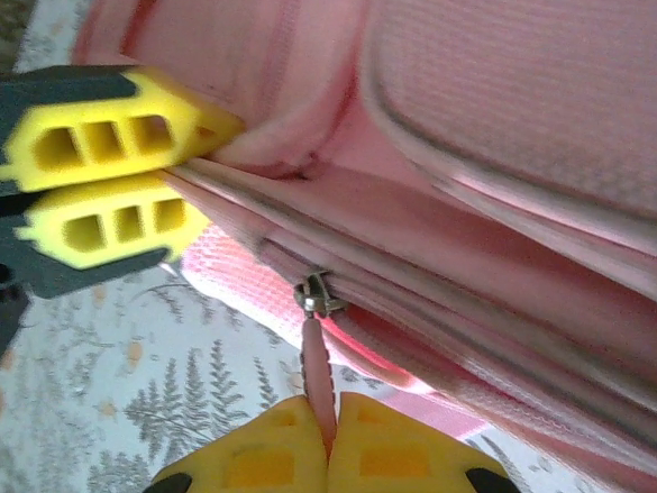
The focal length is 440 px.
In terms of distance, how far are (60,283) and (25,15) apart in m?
0.52

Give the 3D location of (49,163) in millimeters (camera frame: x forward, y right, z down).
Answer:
(109, -70, -21)

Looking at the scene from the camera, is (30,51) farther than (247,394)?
Yes

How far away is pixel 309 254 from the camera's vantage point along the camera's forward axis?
9.8cm

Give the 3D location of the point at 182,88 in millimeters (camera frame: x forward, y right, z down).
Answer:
(125, -42, -45)

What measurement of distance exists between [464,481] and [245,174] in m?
0.09

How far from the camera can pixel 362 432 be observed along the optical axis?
74mm

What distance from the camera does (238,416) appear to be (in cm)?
22.2

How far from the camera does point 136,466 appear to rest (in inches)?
10.01

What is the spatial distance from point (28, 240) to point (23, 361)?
0.972 ft

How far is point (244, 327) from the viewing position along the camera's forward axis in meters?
0.23

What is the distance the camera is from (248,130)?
131 millimetres

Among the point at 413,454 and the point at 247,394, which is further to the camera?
the point at 247,394

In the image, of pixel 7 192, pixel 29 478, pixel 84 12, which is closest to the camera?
pixel 7 192

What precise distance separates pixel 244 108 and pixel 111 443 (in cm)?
23.8

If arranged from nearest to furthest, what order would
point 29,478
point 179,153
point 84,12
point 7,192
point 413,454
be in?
1. point 413,454
2. point 7,192
3. point 179,153
4. point 29,478
5. point 84,12

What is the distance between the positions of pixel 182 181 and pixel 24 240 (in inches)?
1.71

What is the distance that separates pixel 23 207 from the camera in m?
0.11

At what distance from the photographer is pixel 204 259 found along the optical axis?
14.6cm

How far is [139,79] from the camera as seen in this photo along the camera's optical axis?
0.370 ft

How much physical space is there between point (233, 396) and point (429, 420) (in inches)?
4.13

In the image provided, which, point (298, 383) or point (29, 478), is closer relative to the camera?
point (298, 383)

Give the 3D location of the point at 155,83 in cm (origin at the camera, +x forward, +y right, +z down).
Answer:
(11.5, -4.6, -4.3)
